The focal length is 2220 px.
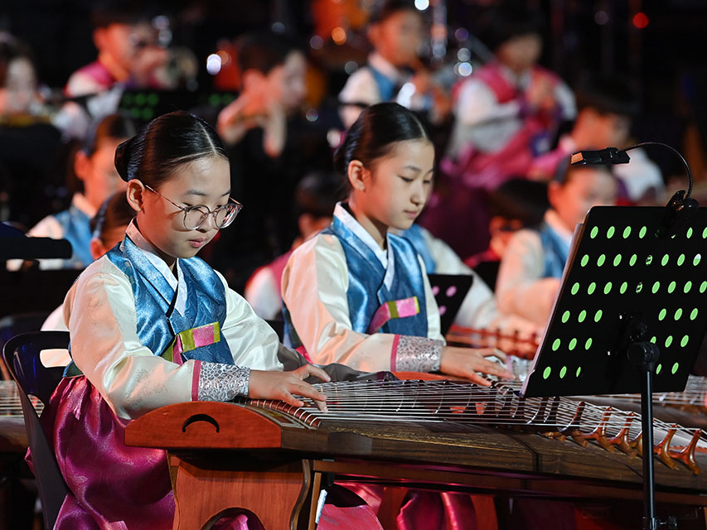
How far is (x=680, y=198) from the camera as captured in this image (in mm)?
4284

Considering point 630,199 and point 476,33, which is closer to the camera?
point 630,199

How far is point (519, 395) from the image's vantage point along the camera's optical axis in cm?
468

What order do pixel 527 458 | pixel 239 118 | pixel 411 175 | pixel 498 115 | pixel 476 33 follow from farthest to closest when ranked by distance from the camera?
pixel 476 33 → pixel 498 115 → pixel 239 118 → pixel 411 175 → pixel 527 458

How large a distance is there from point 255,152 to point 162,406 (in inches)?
292

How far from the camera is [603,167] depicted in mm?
10192

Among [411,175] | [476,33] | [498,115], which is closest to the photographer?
[411,175]

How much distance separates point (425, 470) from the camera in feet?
14.0

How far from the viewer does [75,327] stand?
440cm

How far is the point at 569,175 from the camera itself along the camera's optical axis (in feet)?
33.6

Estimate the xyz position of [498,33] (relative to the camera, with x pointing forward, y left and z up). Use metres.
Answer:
(14.27, -0.93, 1.49)

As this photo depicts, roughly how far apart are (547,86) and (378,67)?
1379 mm

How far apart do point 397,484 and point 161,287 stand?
29.5 inches

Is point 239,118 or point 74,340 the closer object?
point 74,340

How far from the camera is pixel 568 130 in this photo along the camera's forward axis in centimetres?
1411

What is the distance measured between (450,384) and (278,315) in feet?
14.7

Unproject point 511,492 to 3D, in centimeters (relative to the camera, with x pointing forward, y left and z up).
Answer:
(489, -35, -50)

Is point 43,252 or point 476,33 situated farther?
point 476,33

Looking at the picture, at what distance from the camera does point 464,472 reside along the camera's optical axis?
4380 millimetres

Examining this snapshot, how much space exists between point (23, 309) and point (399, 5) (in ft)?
22.2

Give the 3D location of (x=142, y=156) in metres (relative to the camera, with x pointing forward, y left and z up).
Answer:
(4.71, 0.45, 0.23)

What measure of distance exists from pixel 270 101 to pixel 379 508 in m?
6.28

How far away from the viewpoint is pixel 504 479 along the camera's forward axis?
434 centimetres
